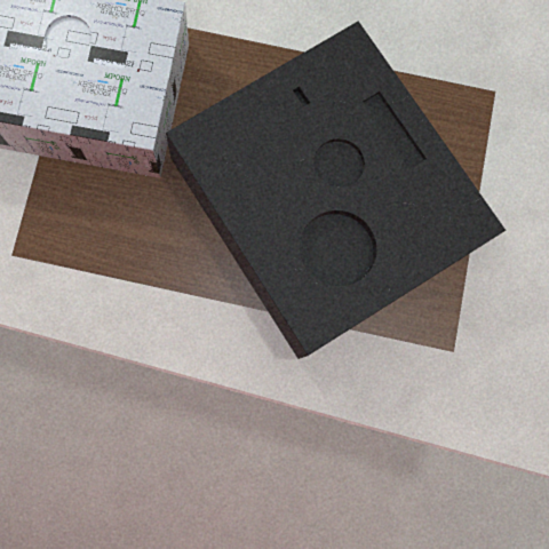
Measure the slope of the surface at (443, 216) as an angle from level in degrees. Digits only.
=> 0
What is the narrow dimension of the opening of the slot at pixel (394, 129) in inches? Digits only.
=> 0.5
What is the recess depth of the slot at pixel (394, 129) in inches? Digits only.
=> 0.2
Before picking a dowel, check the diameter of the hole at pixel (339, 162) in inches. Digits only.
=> 1.3
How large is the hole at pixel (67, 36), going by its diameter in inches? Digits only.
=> 1.2
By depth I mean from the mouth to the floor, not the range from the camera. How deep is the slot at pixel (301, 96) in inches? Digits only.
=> 0.3
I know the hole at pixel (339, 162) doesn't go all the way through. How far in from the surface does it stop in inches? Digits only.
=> 0.2
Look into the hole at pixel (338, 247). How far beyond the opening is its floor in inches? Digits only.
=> 0.4
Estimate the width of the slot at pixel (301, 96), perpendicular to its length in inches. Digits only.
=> 0.2
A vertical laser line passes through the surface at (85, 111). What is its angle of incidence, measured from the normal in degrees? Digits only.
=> 0
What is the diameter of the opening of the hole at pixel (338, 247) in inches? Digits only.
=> 2.0
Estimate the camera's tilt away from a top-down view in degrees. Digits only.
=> 11
